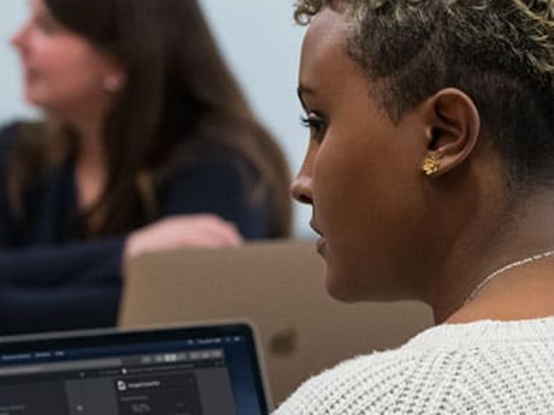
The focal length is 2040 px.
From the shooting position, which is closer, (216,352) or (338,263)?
(338,263)

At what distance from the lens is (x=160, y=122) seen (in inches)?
112

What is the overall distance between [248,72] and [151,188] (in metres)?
3.35

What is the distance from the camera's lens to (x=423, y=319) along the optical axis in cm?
190

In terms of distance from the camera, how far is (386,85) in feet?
3.99

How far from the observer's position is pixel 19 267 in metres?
2.72

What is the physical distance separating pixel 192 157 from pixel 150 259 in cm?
86

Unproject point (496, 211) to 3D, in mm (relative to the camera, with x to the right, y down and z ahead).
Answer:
(133, 2, 1224)

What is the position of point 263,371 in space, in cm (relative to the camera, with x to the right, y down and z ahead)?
(-1, 14, 170)

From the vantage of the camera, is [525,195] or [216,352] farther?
[216,352]

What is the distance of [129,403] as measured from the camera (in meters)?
1.67

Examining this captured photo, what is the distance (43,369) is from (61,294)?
934mm

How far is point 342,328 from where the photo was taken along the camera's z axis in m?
1.91

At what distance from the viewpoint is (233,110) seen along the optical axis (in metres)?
2.86

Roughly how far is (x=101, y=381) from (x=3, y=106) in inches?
186

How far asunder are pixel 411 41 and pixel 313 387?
23 cm

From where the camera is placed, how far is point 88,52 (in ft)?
9.29

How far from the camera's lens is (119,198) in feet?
9.20

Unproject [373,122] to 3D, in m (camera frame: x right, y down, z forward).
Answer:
(0.06, -0.05, 1.22)

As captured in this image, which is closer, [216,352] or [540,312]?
[540,312]

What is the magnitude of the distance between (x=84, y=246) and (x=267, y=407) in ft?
3.42
